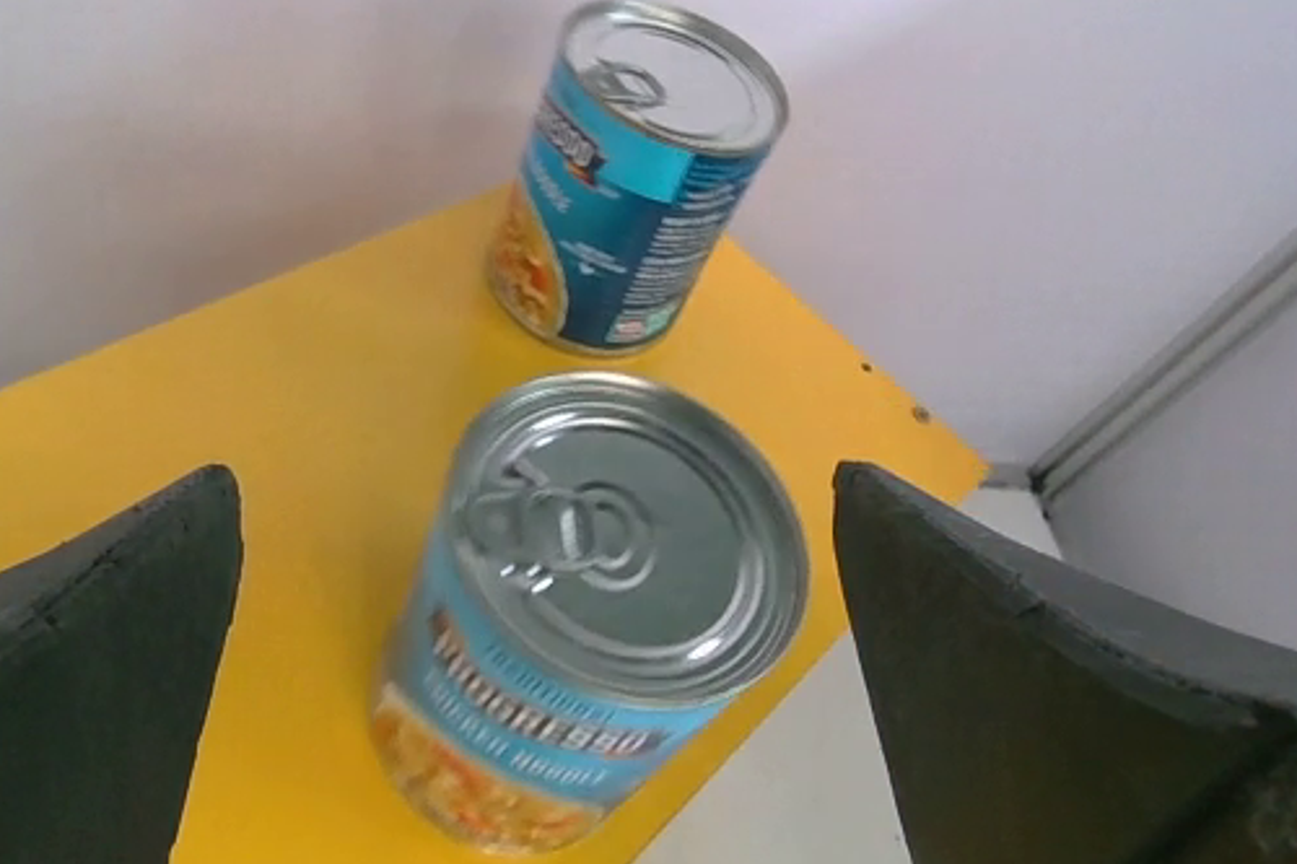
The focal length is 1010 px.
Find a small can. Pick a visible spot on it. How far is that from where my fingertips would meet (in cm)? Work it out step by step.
Where the fingertips would meet: pixel (534, 493), depth ≈ 14.9 cm
Small can: pixel (613, 566), depth ≈ 22.5 cm
Forward = object depth − fingertip depth = 22.5 − 14.9 = 7.6 cm
Right of the fingertips ≈ 1.6 cm
Down from the fingertips ≈ 2.6 cm
Total distance = √(forward² + right² + down²) = √(7.6² + 1.6² + 2.6²) = 8.2 cm
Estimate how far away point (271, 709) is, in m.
0.29
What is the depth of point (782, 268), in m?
0.72
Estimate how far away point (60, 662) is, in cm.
9.4
